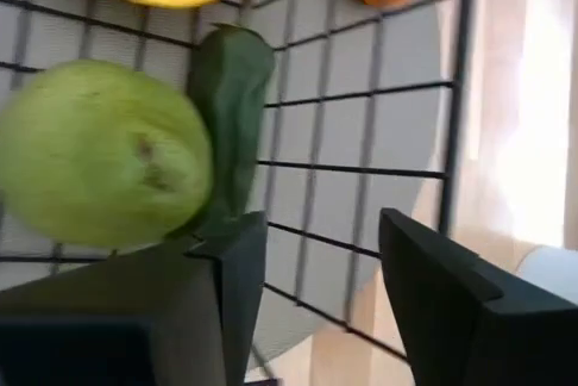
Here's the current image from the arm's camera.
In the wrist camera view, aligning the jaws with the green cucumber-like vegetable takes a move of 31 millimeters left and 28 millimeters up.
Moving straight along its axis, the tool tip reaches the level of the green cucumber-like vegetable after 78 millimeters.
